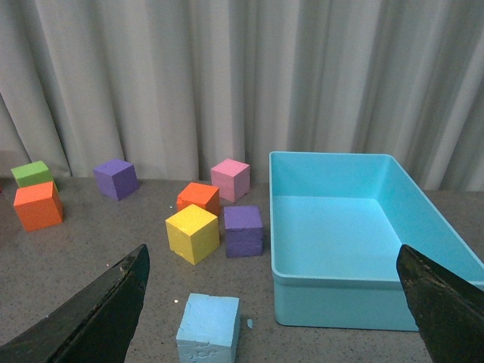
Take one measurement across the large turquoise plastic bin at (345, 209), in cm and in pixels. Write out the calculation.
True size ≈ 27.3 cm
Edges: (272, 239), (466, 244)
Size in pixels = √((466 - 272)² + (244 - 239)²) = 194 px
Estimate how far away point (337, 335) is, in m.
0.37
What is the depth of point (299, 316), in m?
0.36
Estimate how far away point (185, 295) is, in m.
0.42
